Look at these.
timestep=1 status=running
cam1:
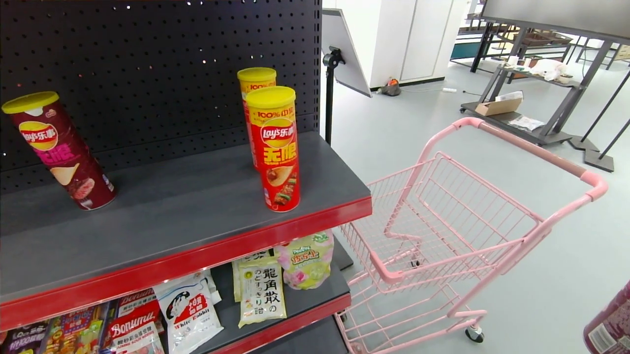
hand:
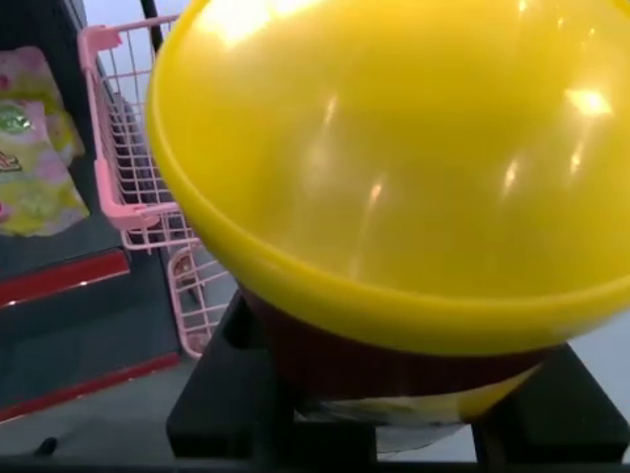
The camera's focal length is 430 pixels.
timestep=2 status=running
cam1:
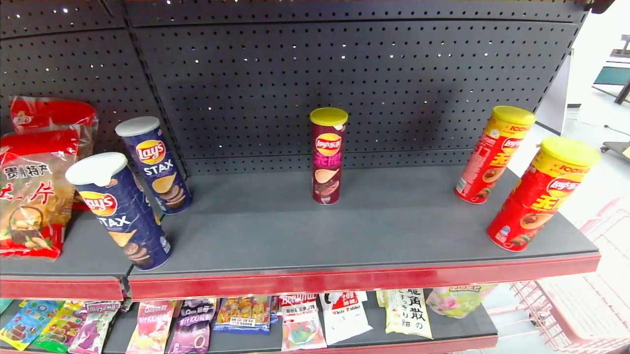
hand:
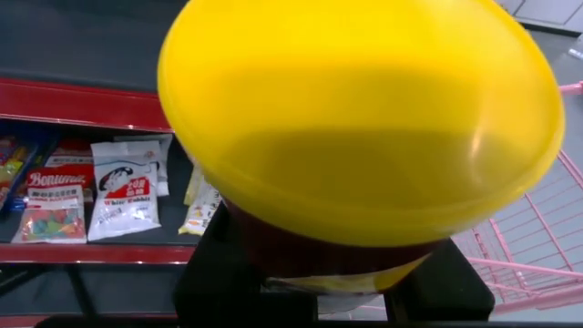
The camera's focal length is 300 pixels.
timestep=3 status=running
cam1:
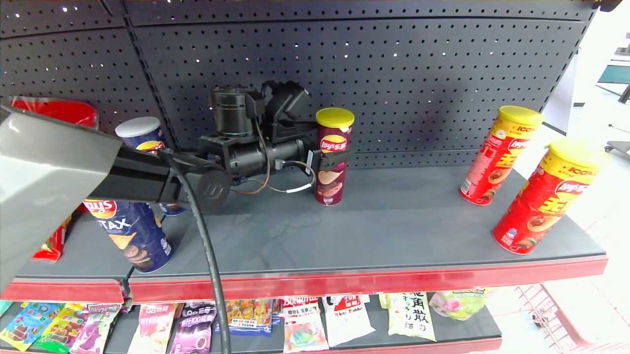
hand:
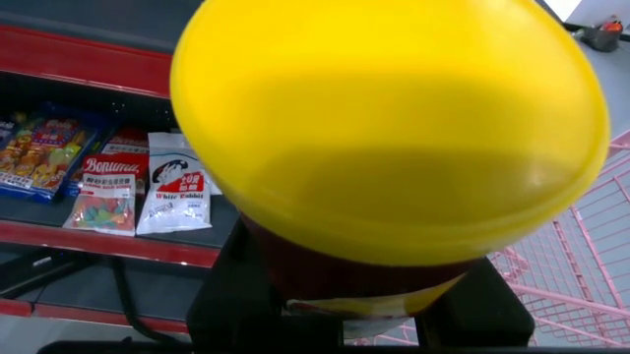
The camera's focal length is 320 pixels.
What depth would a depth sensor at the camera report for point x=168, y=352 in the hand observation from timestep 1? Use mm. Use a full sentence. Point x=168, y=352 in the hand observation from timestep 1 sits 983mm from the camera.
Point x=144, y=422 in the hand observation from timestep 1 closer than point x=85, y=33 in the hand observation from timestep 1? no
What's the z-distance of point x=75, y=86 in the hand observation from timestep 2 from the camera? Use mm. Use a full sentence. In camera coordinates, point x=75, y=86 in the hand observation from timestep 2 has a depth of 296mm.
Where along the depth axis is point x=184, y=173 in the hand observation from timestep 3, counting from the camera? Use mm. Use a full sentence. From the look of it, point x=184, y=173 in the hand observation from timestep 3 is 653mm from the camera.
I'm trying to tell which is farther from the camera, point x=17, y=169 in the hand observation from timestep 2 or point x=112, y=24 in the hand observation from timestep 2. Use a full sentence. Of point x=17, y=169 in the hand observation from timestep 2 and point x=112, y=24 in the hand observation from timestep 2, the camera is farther from point x=17, y=169 in the hand observation from timestep 2.
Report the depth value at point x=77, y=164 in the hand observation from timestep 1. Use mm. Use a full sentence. The scene depth at point x=77, y=164 in the hand observation from timestep 1 is 674mm.
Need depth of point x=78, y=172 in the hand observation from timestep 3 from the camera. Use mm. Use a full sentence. Seen from the camera, point x=78, y=172 in the hand observation from timestep 3 lies at a depth of 651mm.
